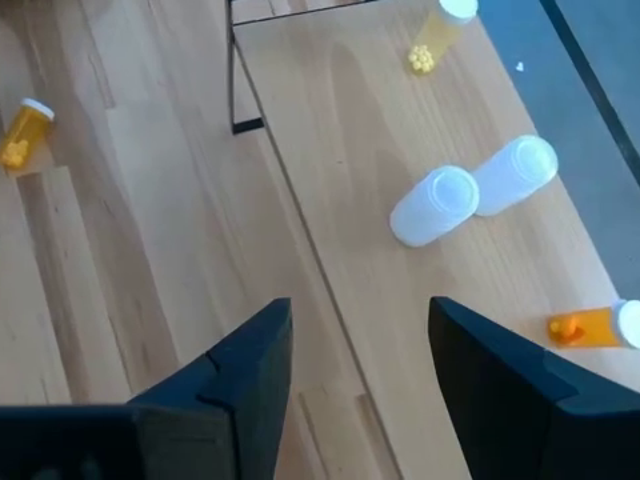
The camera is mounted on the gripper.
### To slide the yellow-filled bottle at x=35, y=115 horizontally in the image until it touches the white bottle at x=442, y=200, which way does the yellow-filled bottle at x=35, y=115 move, left or right?
right

### Using column numbers that increase to the right, is the column of the yellow-filled bottle at x=35, y=115 the smaller number compared with the white bottle at x=442, y=200?
yes

### If the orange bottle at x=619, y=326 were moved to the other side of the yellow bottle at x=435, y=46, which way would it travel in the picture, right or left?
left

### Which side should I shove the orange bottle at x=619, y=326 from, right or left, so it slides out of the frame across the closer side edge?
left

### Trimming the image upward from its lower edge, which of the white bottle at x=442, y=200 or the yellow bottle at x=435, y=46 is the last to be trimmed off?
the yellow bottle

### Suppose the white bottle at x=442, y=200 and the yellow-filled bottle at x=35, y=115 were shifted, keeping their distances from the camera, so it looked straight through both. Which would be in front, the yellow-filled bottle at x=35, y=115 or the white bottle at x=442, y=200?
the white bottle

